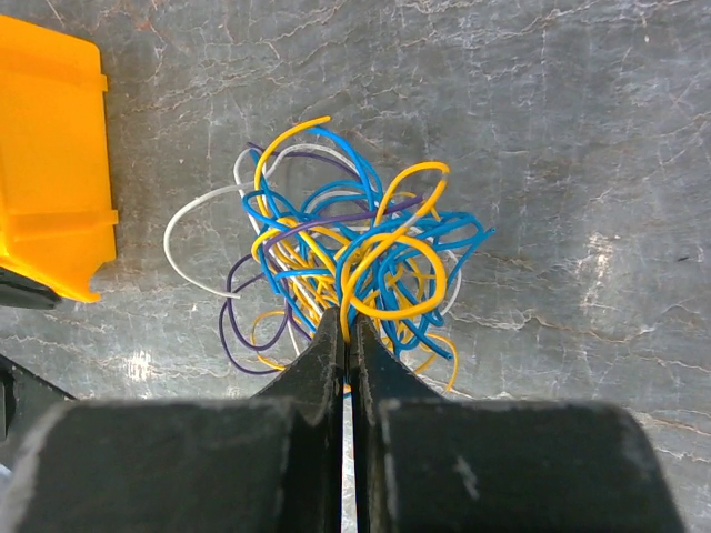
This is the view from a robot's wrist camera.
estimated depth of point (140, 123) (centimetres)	28.5
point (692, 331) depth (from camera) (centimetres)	17.7
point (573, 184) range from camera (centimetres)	18.6
